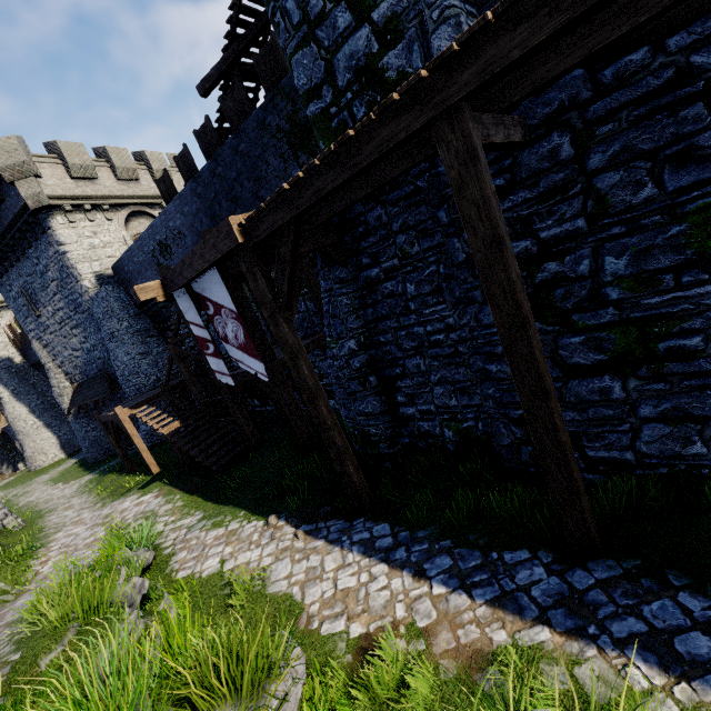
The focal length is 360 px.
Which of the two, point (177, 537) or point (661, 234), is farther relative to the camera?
point (177, 537)

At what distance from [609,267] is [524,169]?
182 centimetres

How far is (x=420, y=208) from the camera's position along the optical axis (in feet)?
21.3

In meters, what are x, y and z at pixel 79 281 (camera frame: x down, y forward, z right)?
(-4.01, 19.28, -14.97)

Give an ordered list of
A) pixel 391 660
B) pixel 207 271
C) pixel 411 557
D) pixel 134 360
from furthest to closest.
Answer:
pixel 134 360 > pixel 207 271 > pixel 411 557 > pixel 391 660

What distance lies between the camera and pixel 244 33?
37.2 ft

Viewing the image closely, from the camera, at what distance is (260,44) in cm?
1284

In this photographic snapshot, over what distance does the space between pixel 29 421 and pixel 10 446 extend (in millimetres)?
7024

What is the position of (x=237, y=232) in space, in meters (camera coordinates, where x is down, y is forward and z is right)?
(-2.02, 5.84, -1.94)

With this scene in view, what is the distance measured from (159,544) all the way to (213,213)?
36.8ft

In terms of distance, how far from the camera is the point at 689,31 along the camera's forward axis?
389 cm

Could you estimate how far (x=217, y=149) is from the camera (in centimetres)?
1345

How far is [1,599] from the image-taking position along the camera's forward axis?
9.62 metres

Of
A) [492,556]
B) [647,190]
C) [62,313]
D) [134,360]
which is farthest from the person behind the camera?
[62,313]

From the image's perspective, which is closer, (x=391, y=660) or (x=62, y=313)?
(x=391, y=660)

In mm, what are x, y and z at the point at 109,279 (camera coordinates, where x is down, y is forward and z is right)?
(-4285, 20016, -13855)

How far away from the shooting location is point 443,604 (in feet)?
15.5

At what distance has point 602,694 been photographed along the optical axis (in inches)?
130

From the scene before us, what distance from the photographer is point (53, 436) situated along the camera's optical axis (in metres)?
31.5

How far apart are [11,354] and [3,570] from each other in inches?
1135

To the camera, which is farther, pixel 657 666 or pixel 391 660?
pixel 391 660

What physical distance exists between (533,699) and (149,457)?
1541 cm

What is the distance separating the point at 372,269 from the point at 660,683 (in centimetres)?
677
